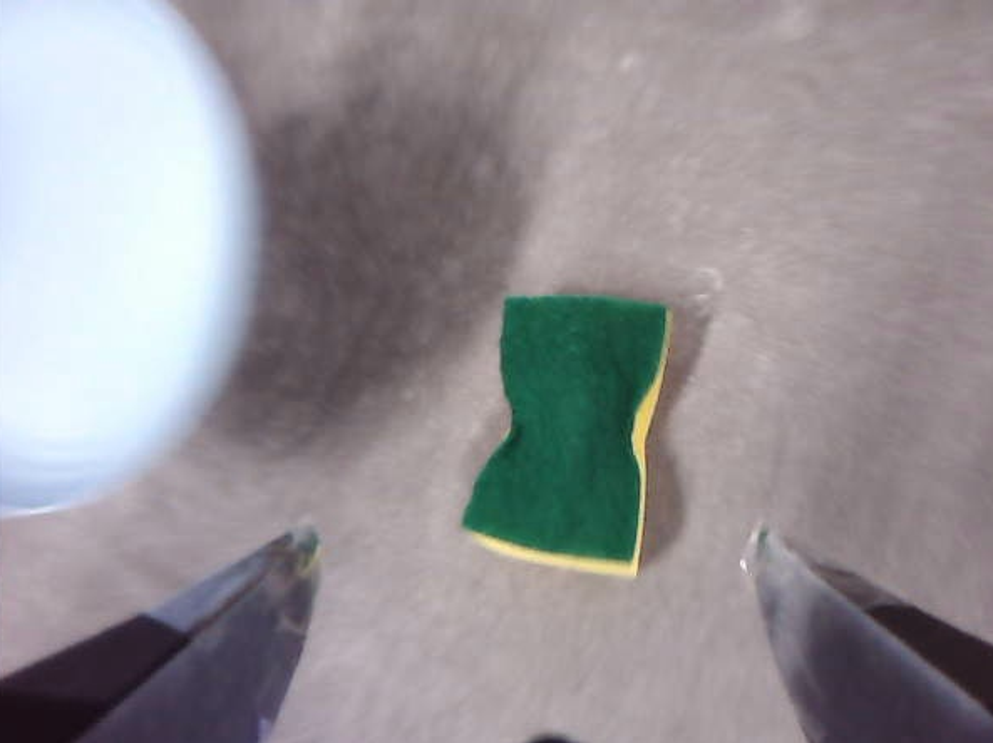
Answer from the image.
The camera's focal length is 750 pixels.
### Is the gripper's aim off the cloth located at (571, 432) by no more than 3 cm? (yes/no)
No.

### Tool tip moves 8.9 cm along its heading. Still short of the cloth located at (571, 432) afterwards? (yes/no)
Yes.

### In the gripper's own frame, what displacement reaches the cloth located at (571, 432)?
Right 1.2 cm, down 4.1 cm, forward 15.4 cm.

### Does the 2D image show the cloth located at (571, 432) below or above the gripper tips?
Above.

